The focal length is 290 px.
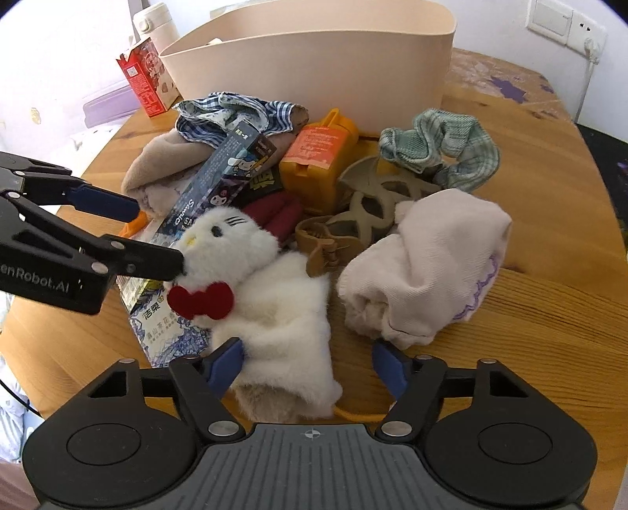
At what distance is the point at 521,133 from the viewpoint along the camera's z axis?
0.773ft

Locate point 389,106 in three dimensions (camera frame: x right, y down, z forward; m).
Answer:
(0.068, -0.138, 0.206)

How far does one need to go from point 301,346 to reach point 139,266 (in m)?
0.089

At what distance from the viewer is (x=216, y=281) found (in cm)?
15.8

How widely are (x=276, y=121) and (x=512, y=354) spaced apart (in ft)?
0.755

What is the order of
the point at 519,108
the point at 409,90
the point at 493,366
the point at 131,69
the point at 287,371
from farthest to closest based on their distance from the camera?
the point at 131,69 > the point at 519,108 > the point at 409,90 > the point at 287,371 > the point at 493,366

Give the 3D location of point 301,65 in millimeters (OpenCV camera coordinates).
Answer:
(-3, -164, 189)

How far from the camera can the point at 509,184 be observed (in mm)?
210

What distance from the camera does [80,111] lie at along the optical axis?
66.8 centimetres

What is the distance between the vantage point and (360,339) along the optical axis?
0.582 ft

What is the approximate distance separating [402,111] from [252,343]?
207mm

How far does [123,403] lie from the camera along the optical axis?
61 millimetres

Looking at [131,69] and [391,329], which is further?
[131,69]

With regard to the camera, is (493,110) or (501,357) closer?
(501,357)

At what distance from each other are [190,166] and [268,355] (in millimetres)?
156

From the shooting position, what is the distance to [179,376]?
0.081 meters

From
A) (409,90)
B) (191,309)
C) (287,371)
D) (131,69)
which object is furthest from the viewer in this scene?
(131,69)

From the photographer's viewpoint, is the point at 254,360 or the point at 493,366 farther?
the point at 254,360

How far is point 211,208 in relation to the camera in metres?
0.177

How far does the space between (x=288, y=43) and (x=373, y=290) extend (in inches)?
7.34

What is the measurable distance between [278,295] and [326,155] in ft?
0.311

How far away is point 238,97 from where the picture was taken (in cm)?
18.7

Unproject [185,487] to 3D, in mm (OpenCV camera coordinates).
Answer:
(-21, 36, 40)
